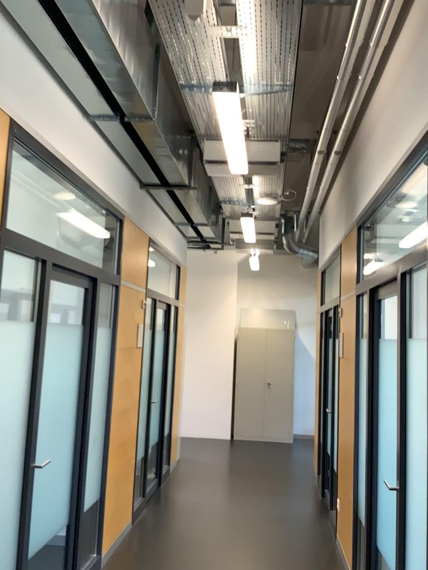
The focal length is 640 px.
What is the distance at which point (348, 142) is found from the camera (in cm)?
480

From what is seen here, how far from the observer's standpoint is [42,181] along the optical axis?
10.7 feet

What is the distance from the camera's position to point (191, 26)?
2.98m

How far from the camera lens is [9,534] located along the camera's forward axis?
3.01 metres

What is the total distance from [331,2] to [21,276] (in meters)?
2.45

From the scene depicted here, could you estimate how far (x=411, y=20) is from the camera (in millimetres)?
2940

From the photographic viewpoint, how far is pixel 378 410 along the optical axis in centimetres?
389

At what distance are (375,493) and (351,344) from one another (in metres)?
1.02

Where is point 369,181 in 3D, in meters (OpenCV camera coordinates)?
(1.03, -0.68, 4.15)

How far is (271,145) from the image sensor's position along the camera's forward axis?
15.5 ft

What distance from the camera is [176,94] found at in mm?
4165

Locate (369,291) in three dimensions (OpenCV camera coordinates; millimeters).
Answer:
(1000, 39, 4080)

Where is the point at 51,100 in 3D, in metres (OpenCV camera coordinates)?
(-0.84, -0.95, 3.24)

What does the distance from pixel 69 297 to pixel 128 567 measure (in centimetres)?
215

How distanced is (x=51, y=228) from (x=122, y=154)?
4.43ft

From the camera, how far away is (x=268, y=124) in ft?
14.4
